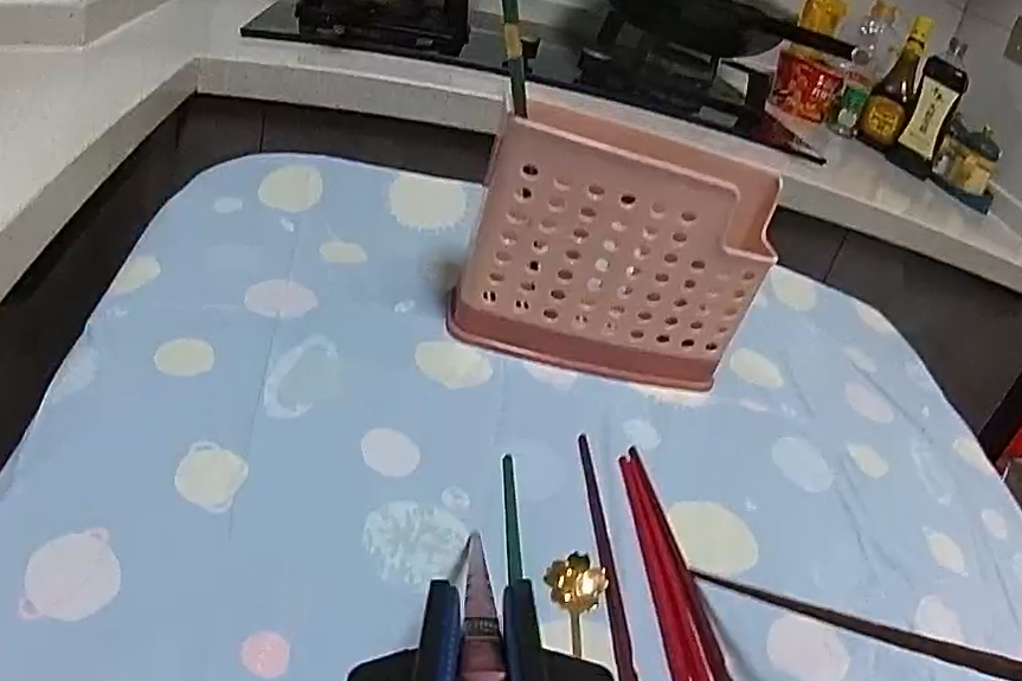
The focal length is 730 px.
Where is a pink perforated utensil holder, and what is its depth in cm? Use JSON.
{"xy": [621, 252], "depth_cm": 40.9}
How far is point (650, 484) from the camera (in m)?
0.388
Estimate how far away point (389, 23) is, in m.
0.842
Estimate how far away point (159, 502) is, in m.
0.297
